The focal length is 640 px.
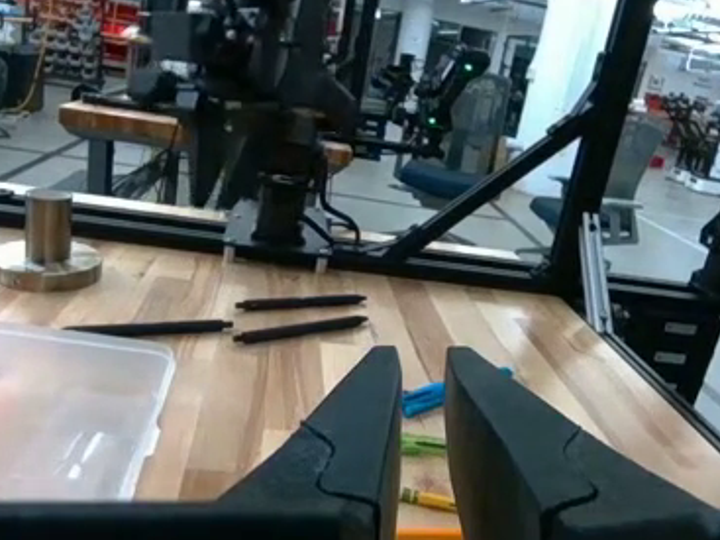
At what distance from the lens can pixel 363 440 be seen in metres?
0.071

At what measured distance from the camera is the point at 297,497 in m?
0.060

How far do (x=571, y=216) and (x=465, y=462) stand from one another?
0.736 metres

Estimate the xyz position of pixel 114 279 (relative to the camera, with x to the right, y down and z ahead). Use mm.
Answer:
(-243, 10, 634)

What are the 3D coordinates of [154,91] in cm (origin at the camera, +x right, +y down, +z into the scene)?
(-16.4, -14.2, 50.8)

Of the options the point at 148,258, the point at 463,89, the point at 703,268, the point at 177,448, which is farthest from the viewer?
the point at 463,89

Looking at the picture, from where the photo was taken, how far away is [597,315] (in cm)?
72.1

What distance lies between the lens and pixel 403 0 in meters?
4.692

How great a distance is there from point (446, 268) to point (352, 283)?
0.427ft

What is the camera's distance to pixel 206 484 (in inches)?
14.65

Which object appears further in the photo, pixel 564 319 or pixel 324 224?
pixel 324 224

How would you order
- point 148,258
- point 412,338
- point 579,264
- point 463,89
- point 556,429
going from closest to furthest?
point 556,429, point 412,338, point 148,258, point 579,264, point 463,89

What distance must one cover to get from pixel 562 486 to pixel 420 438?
0.397 meters

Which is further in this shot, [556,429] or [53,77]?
[53,77]

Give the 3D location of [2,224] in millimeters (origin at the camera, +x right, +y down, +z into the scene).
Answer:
(-402, -51, 718)

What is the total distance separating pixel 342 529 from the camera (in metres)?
0.042

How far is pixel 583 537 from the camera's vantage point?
5.4cm

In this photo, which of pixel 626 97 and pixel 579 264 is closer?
pixel 626 97

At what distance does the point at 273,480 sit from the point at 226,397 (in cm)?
41.6

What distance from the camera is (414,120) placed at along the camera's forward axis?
6.543ft

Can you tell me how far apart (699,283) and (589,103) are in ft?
1.063

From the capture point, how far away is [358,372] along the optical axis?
9.5 cm

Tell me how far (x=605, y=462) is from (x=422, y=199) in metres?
3.142
